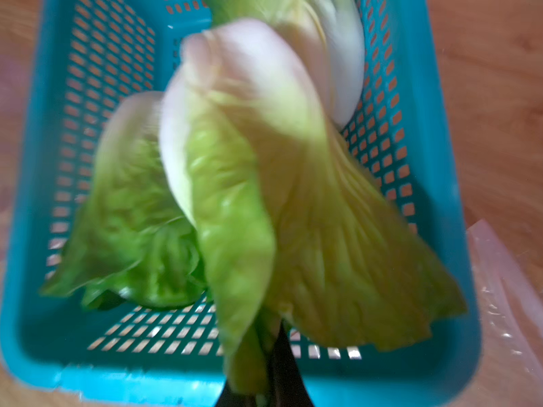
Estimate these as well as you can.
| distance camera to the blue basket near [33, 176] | 0.15m |
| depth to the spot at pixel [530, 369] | 0.19m |
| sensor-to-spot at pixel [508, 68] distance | 0.23m |
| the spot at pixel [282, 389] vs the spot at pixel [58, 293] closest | the spot at pixel [282, 389] |
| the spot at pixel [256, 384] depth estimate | 0.06m |
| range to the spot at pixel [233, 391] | 0.06m |
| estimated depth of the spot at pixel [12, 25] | 0.31m |
